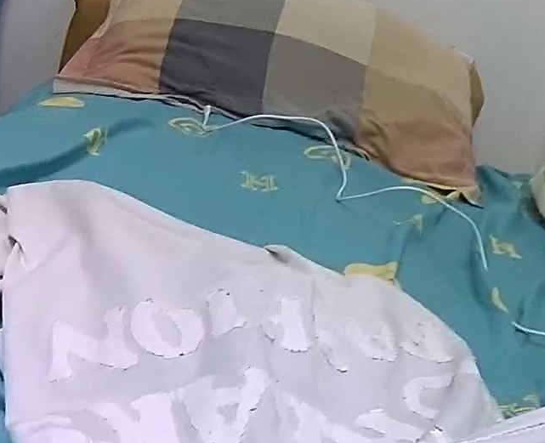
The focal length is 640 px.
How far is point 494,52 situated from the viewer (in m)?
1.366

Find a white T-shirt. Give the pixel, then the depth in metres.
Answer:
(210, 366), 0.308 metres

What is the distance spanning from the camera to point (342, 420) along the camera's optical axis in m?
0.331

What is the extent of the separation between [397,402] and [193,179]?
0.405 metres

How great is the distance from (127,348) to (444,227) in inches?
23.37

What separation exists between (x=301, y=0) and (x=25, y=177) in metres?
0.700

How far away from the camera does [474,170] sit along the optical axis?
1091mm

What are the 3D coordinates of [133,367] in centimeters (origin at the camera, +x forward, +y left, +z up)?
(30.7, 7.1, -7.0)

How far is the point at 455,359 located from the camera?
407 mm

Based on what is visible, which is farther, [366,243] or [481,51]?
[481,51]

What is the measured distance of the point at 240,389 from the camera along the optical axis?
292 mm

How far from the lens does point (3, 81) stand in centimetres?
130.3

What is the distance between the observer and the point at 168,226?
0.428 m

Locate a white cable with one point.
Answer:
(482, 254)

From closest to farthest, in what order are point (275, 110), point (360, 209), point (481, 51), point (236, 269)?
point (236, 269), point (360, 209), point (275, 110), point (481, 51)

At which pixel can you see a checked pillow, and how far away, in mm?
(278,52), 1057 mm

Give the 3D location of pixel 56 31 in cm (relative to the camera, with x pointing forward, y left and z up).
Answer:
(127.0, 47.5, 41.4)

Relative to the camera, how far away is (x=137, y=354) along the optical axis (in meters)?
0.314

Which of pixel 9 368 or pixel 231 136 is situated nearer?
pixel 9 368

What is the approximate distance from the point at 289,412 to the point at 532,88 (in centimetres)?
132.6
